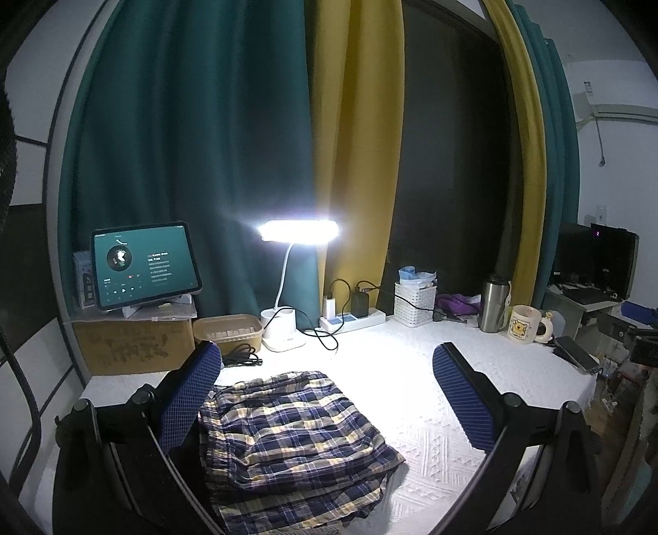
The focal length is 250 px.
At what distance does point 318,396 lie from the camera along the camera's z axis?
0.389 m

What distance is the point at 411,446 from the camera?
0.987 ft

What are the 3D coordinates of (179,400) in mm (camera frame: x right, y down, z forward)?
(-51, 44, 69)

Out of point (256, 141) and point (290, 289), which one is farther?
point (290, 289)

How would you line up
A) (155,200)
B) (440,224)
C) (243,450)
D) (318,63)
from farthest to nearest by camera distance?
(440,224)
(155,200)
(318,63)
(243,450)

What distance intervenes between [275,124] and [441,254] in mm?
701

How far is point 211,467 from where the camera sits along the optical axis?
197mm

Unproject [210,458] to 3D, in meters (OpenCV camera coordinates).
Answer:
(-0.131, 0.210, 0.204)

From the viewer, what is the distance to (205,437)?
0.238 m

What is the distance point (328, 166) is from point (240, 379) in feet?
1.586

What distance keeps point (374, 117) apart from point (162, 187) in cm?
55.1

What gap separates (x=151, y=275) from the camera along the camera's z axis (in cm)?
43.2

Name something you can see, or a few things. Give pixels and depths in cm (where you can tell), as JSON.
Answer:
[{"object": "mug", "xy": [524, 324], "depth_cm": 52.1}, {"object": "phone", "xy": [576, 353]}, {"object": "power strip", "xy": [353, 319], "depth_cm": 70.9}, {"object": "lit desk lamp", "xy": [297, 232], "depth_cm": 47.2}, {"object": "steel flask", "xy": [493, 304], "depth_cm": 59.5}, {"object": "white basket", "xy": [415, 302], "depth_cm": 68.0}]

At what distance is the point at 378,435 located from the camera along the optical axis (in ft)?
0.972

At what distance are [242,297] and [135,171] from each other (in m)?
0.418

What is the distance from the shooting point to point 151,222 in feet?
1.602

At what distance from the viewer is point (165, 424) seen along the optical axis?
5.8 centimetres

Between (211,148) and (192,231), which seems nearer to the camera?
(211,148)
